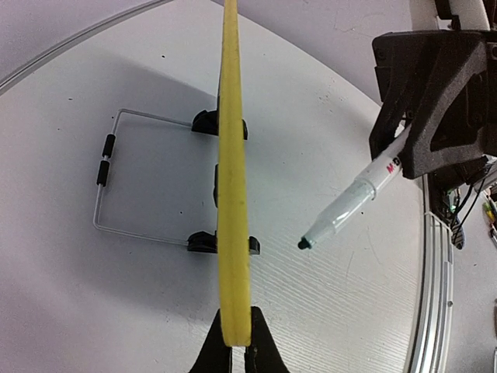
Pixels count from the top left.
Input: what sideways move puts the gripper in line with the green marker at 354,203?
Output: 1.4 in right.
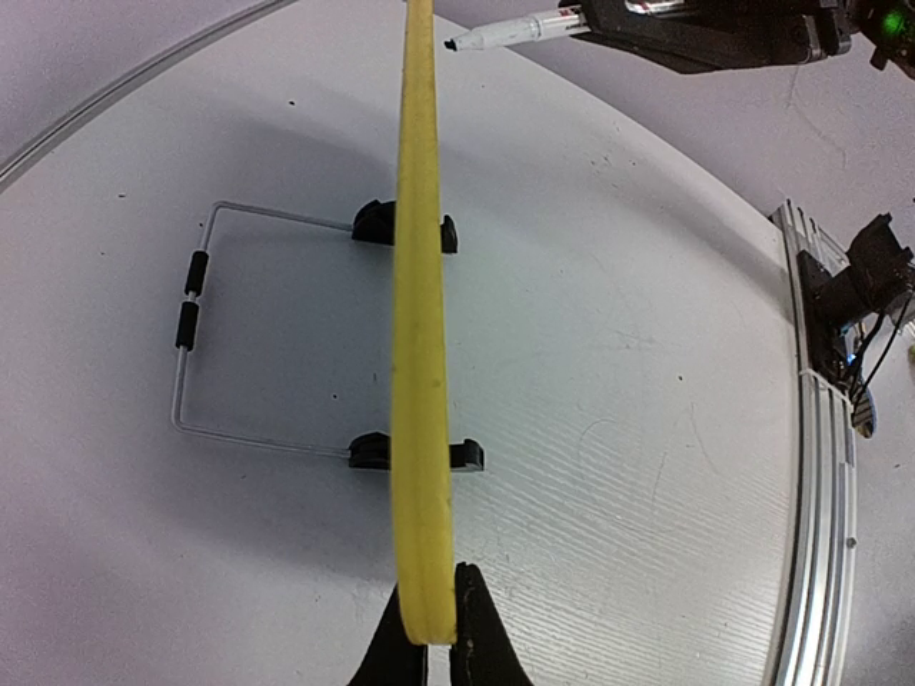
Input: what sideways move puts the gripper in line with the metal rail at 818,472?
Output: 13.8 in right.
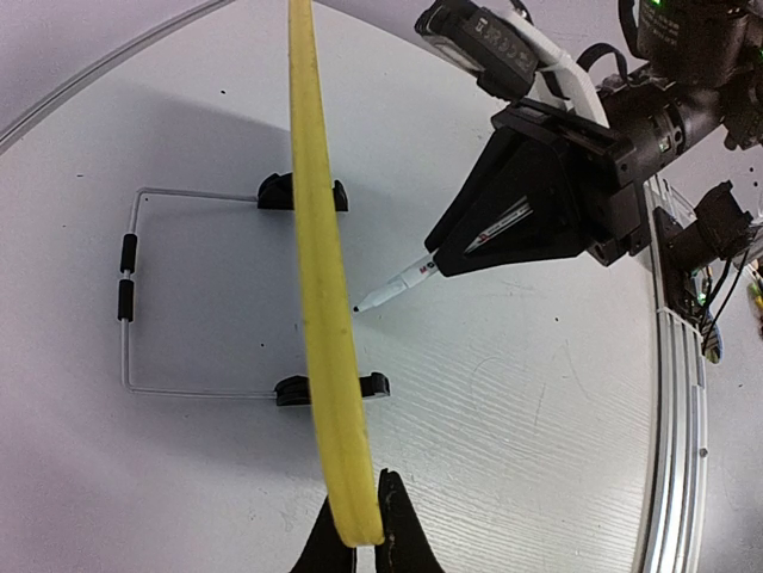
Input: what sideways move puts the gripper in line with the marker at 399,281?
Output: 0.6 in right.
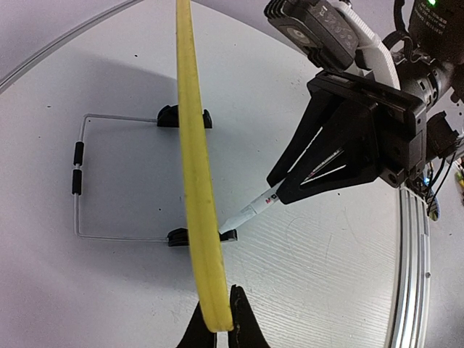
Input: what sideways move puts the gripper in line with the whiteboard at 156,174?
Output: 3.3 in left.
